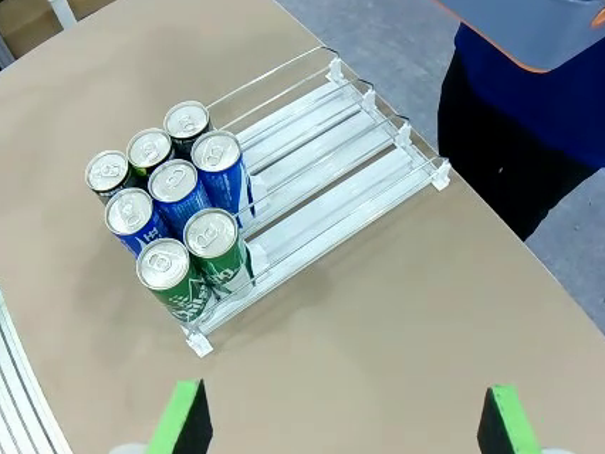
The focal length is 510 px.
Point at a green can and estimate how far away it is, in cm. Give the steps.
Pixel: (164, 268)
Endpoints: (157, 296), (191, 263)
Size in pixels = √((191 - 157)² + (296 - 263)²) = 47 px
Actual size ≈ 4.4 cm
Depth = focal length · actual size / size in pixels = 510 · 4.4 / 47 = 47.7 cm
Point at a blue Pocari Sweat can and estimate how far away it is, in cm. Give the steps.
Pixel: (217, 162)
Endpoints: (203, 181), (243, 163)
Size in pixels = √((243 - 203)² + (181 - 163)²) = 44 px
Actual size ≈ 4.5 cm
Depth = focal length · actual size / size in pixels = 510 · 4.5 / 44 = 52.2 cm
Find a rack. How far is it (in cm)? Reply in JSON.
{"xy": [331, 156], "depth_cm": 66.0}
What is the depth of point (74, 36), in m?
0.78
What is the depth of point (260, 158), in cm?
65.8
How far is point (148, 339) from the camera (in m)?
0.57
